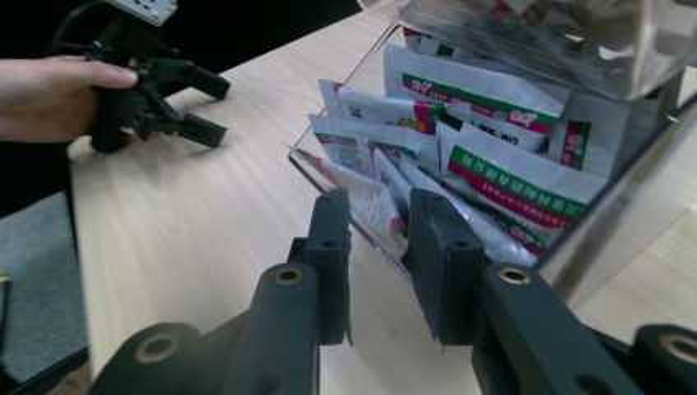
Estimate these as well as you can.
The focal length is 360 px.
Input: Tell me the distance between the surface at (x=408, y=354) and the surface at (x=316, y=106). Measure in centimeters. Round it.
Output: Best guess: 27 cm.
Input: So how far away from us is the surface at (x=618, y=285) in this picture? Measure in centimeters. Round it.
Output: Depth: 19 cm.
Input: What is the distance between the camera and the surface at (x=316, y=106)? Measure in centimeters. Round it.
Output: The camera is 38 cm from the surface at (x=316, y=106).
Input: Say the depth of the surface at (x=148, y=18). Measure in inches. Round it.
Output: It's roughly 12 in from the lens.
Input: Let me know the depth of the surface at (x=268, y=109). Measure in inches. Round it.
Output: Close to 15 in.
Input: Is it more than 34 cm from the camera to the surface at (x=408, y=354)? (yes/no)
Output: no
